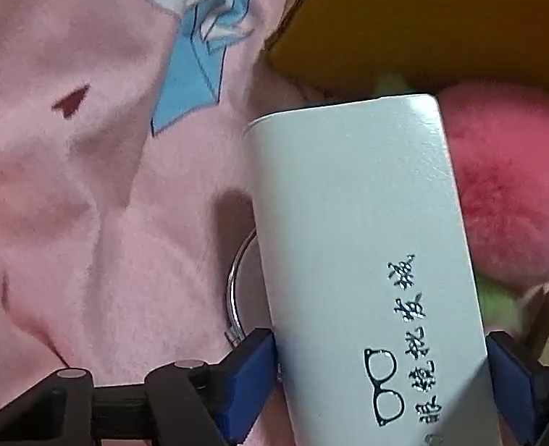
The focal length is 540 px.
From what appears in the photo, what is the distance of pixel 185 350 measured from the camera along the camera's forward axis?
0.18 m

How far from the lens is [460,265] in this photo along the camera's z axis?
0.425ft

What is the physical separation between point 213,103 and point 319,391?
12.3cm

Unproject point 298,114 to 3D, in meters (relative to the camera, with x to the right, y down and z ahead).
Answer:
(0.006, -0.028, 0.141)

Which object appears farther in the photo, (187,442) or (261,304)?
(261,304)

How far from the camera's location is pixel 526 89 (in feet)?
0.57

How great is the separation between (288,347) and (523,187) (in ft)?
0.29

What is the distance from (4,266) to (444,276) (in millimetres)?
131

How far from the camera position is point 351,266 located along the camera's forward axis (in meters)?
0.13

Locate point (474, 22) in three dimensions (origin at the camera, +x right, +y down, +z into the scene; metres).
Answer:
(0.062, -0.064, 0.154)

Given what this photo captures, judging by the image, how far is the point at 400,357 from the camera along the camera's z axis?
127mm

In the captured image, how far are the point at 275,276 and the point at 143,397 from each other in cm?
5.4

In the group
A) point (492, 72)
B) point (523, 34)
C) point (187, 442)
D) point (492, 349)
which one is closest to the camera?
point (187, 442)

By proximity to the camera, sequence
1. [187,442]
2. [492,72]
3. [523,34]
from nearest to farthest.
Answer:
[187,442]
[523,34]
[492,72]

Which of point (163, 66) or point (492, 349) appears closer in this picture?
point (492, 349)

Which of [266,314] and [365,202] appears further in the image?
[266,314]

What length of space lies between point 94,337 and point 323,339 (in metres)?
0.08

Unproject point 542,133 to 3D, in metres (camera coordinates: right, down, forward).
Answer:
(0.088, -0.030, 0.161)

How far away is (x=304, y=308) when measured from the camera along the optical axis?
0.439 ft

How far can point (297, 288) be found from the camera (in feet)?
0.44

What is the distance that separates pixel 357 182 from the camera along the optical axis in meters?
0.14

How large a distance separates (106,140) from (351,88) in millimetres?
100

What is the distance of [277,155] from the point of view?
141mm
